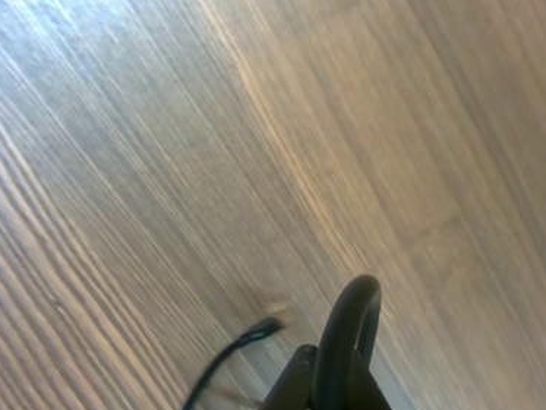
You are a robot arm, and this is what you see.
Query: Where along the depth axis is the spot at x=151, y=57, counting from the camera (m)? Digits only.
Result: 0.285
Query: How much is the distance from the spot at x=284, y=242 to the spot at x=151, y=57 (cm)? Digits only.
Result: 13.7
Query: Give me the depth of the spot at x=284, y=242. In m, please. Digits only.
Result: 0.313
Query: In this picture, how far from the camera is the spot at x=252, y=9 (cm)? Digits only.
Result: 29.5
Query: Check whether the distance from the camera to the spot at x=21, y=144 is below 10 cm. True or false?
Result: false
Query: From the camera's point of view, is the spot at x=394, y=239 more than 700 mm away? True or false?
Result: false
